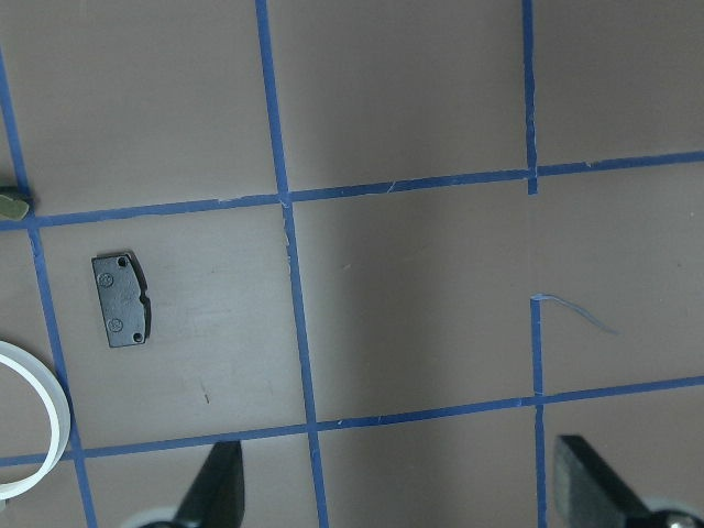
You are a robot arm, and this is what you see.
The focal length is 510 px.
Input: i need the depth for pixel x=666, y=295
I need it in centimetres.
Output: 53 centimetres
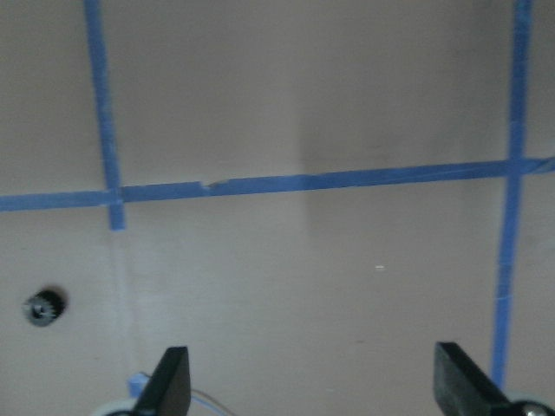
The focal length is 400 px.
Input: i need the depth for pixel x=503, y=74
I need it in centimetres.
Output: 24 centimetres
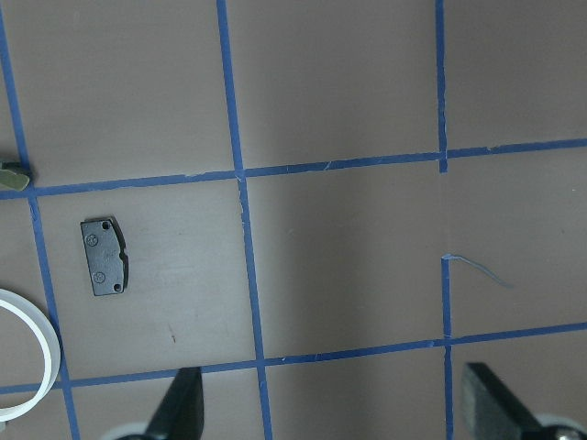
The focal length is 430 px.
Input: i need the depth for pixel x=260, y=281
I need it in centimetres.
Output: 52 centimetres
